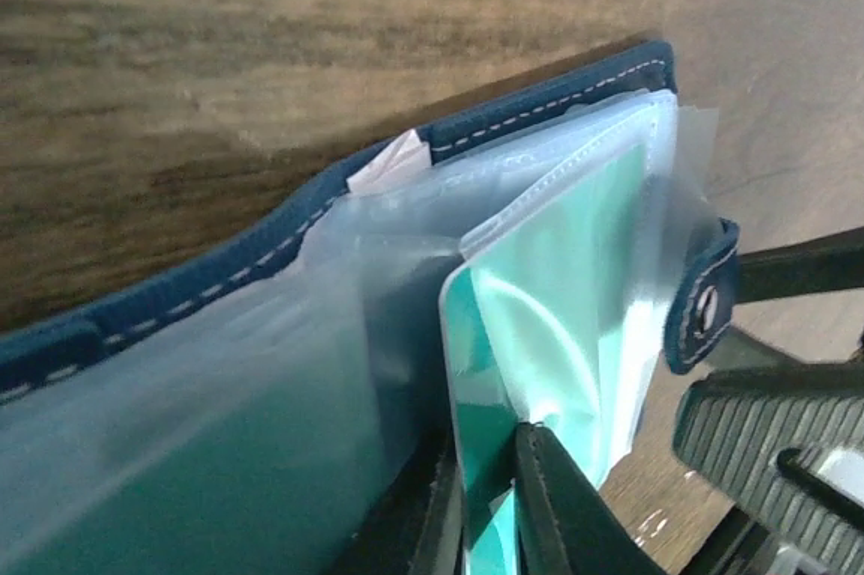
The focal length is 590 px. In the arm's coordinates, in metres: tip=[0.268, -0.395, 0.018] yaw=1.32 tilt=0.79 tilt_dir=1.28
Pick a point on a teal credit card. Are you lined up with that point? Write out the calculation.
Teal credit card: at (533, 307)
Going straight down, the gripper lands at: (489, 463)
Offset right in the picture ≈ 0.006 m
Offset up in the picture ≈ 0.027 m
Picture right, in the arm's axes = (cos(yaw), sin(yaw)) = (cos(1.32), sin(1.32)) = (0.248, 0.969)
Picture up, in the arm's axes = (-sin(yaw), cos(yaw)) = (-0.969, 0.248)
Move = offset right × picture right + offset up × picture up = 0.006 × (0.248, 0.969) + 0.027 × (-0.969, 0.248) = (-0.025, 0.013) m
Goal = tip + move = (0.268, -0.395) + (-0.025, 0.013) = (0.243, -0.382) m
Distance to move = √((-0.025)² + 0.013²) = 0.028 m
Lined up (within 0.02 m)? 0.028 ≥ 0.02, so no
